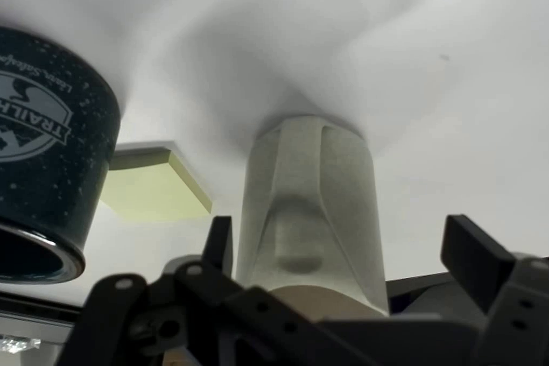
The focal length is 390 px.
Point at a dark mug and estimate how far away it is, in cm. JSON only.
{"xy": [20, 112], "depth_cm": 16.1}
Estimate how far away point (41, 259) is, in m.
0.198
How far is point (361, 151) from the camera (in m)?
0.227
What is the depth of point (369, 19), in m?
0.165
